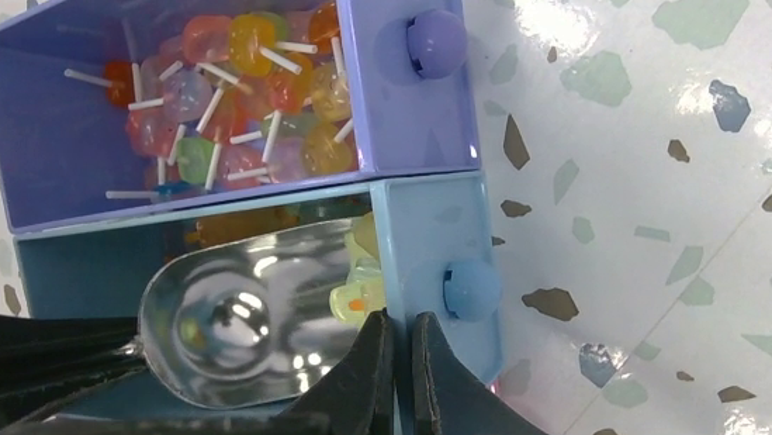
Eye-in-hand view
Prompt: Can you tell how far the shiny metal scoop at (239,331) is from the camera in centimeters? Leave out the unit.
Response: 20.4

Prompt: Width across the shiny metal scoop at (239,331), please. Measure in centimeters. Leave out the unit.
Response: 6.7

